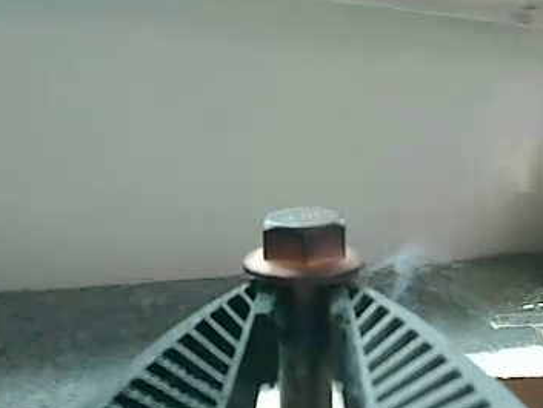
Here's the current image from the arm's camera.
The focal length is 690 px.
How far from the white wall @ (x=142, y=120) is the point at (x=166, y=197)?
6.5 cm.
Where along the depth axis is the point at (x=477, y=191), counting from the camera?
64.8 cm.
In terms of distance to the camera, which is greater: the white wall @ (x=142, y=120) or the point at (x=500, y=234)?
The point at (x=500, y=234).
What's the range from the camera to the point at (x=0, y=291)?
52.7 cm.
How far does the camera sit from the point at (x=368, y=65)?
55.1 cm.
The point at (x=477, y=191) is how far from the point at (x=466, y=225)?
3.6 cm.
